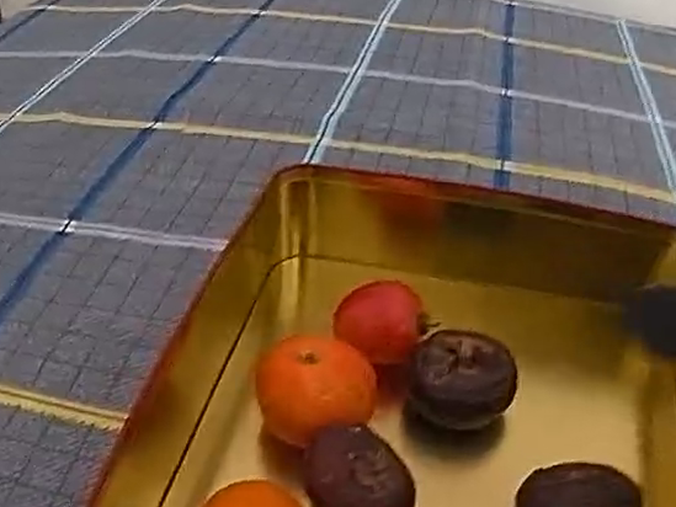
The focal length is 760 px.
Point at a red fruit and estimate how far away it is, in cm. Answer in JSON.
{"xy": [378, 318], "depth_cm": 27.2}
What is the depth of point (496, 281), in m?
0.318
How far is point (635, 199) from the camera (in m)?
0.382
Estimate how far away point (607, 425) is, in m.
0.265
